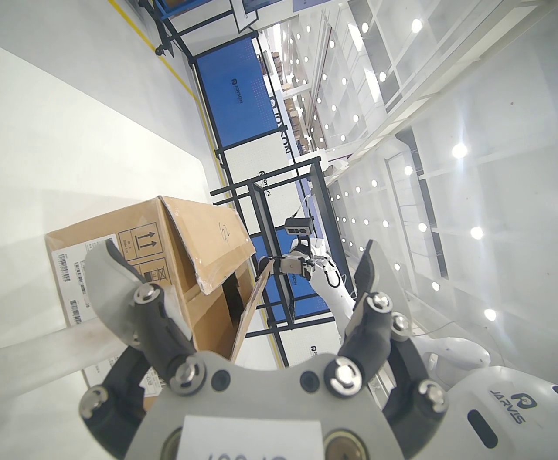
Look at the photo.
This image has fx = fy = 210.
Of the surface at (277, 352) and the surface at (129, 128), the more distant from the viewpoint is the surface at (277, 352).
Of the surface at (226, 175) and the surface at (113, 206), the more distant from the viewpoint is the surface at (226, 175).
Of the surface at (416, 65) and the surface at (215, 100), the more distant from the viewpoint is the surface at (416, 65).
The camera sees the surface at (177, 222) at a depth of 0.2 m.
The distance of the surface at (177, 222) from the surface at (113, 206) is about 0.2 m.
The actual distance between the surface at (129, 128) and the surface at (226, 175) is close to 3.0 m.
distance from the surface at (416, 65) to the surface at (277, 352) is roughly 5.8 m
